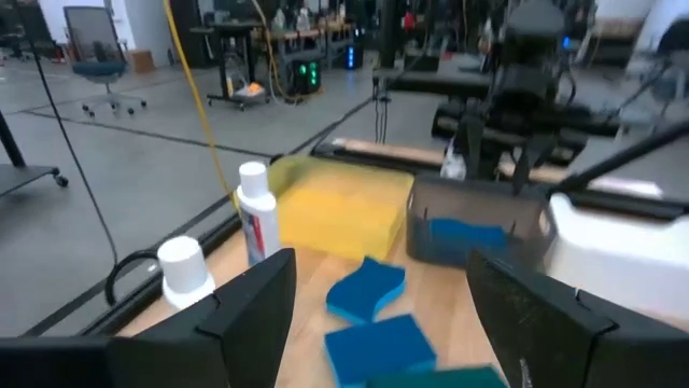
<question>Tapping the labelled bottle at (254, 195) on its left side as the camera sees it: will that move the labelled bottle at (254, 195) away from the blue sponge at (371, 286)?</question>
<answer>No.</answer>
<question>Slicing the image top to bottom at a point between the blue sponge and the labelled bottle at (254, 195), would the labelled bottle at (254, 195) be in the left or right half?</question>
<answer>Left.</answer>
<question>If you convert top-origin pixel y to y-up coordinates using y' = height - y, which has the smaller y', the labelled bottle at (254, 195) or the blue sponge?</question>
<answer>The blue sponge.</answer>
